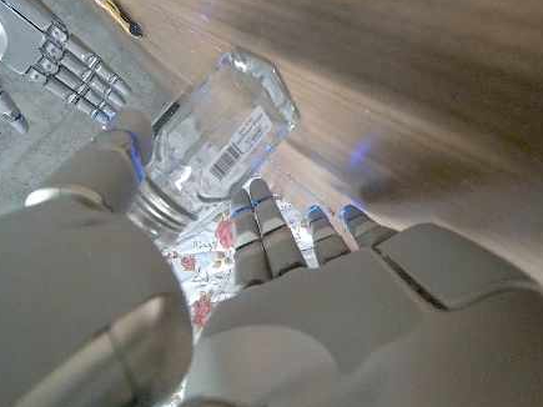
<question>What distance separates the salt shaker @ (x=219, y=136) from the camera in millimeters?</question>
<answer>Maybe 133 millimetres.</answer>
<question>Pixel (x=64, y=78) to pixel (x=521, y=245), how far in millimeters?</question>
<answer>About 520 millimetres.</answer>
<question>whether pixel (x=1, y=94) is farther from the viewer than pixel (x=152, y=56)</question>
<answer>nope</answer>
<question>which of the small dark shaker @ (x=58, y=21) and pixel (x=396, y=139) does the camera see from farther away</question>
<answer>I can't answer that: there isn't a small dark shaker in the photo.</answer>
